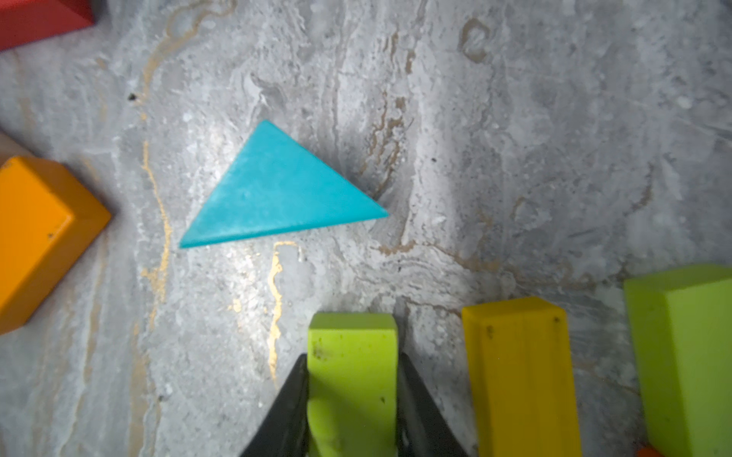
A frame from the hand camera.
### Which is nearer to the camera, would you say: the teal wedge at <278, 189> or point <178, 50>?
the teal wedge at <278, 189>

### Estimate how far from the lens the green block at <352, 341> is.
roughly 8.0 centimeters

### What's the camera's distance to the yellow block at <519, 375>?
roughly 8.2 centimeters

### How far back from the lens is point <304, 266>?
roughly 9.6 centimeters

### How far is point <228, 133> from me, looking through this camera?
roughly 9.3 centimeters

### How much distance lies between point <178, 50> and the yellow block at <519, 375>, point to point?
roughly 15.6 centimeters

